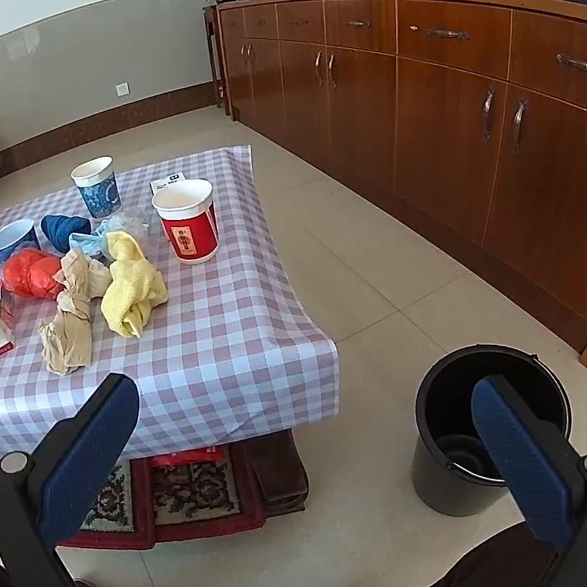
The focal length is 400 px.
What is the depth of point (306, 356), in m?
0.34
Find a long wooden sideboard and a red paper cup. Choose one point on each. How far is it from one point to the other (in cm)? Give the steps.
Long wooden sideboard: pixel (518, 128), depth ≈ 75.0 cm
Red paper cup: pixel (182, 204), depth ≈ 41.2 cm
Difference across the image ≈ 64.1 cm
Depth difference = 75.0 − 41.2 = 33.8 cm
Distance = √(difference across the image² + depth difference²) = √(64.1² + 33.8²) = 72.5 cm
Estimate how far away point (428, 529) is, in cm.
55.4
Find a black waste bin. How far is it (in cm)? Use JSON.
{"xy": [457, 477], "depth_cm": 44.0}
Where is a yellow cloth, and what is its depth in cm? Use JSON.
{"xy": [135, 293], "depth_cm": 34.6}
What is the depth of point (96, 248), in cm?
44.1
